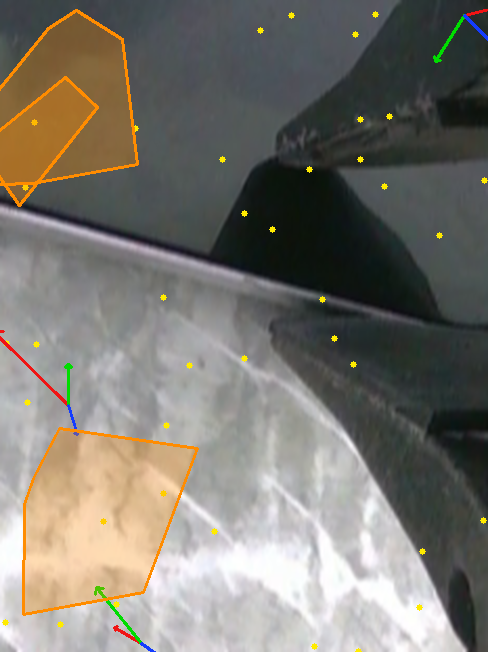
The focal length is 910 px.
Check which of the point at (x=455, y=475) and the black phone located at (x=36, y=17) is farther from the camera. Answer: The black phone located at (x=36, y=17)
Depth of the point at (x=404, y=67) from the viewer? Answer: Roughly 8.7 centimetres
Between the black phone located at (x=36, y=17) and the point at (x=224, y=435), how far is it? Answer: Roughly 7.7 centimetres
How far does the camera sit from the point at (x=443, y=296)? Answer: Roughly 16.0 centimetres
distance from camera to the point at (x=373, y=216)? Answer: Roughly 15.8 centimetres
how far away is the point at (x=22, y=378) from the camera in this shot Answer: Roughly 14.4 centimetres
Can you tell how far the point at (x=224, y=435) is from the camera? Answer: Roughly 15.1 centimetres
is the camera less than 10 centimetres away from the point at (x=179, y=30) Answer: Nope
